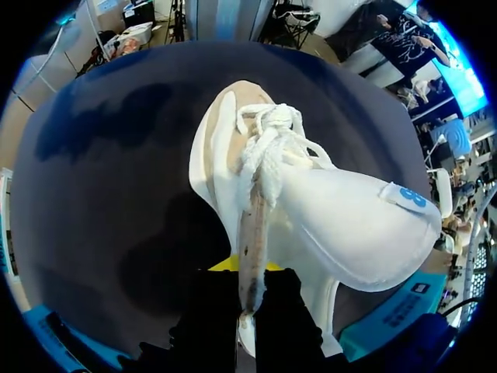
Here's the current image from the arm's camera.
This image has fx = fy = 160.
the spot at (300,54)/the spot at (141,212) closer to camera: The spot at (141,212).
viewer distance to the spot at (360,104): 29.5 cm.
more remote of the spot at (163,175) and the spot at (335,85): The spot at (335,85).
